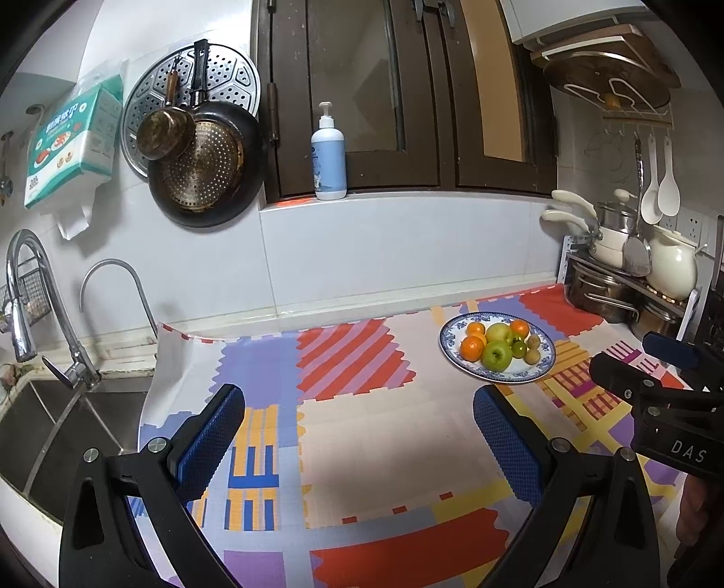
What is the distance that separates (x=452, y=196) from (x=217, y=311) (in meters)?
0.53

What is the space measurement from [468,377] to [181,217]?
1.771ft

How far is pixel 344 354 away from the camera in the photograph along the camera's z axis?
473mm

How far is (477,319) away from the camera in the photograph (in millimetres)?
529

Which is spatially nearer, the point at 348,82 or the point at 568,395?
the point at 568,395

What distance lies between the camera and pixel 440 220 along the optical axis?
51.4cm

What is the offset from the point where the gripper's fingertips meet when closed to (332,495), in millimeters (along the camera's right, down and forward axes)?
(-27, 161, 109)

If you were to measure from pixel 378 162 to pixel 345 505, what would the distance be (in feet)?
1.87

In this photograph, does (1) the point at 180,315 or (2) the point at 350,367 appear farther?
(1) the point at 180,315

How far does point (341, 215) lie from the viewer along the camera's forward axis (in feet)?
1.56

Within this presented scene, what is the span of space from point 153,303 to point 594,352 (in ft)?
2.94

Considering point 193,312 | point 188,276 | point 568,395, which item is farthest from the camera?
point 193,312

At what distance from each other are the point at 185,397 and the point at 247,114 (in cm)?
47.6

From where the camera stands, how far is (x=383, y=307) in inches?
21.78

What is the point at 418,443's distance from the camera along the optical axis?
295mm

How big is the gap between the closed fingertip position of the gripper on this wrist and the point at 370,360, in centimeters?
32.8

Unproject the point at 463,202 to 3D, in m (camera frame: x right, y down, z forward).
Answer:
(0.210, -0.210, 0.504)

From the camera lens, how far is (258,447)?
299 mm

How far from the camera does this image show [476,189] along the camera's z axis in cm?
56.3

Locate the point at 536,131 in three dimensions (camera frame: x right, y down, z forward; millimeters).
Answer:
(472, -466, 515)

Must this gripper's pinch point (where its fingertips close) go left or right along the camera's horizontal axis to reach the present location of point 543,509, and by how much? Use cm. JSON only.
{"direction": "right", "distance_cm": 4.2}

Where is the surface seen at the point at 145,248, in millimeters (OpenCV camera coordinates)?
(-415, -116, 416)

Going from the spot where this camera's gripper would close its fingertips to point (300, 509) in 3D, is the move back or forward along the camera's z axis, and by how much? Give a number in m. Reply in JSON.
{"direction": "forward", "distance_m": 0.093}

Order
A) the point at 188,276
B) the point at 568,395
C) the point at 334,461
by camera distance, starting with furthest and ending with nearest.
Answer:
the point at 188,276
the point at 568,395
the point at 334,461

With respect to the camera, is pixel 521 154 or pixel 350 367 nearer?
pixel 350 367

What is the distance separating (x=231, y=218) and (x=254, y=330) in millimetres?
220

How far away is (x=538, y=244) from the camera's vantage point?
58.1 centimetres
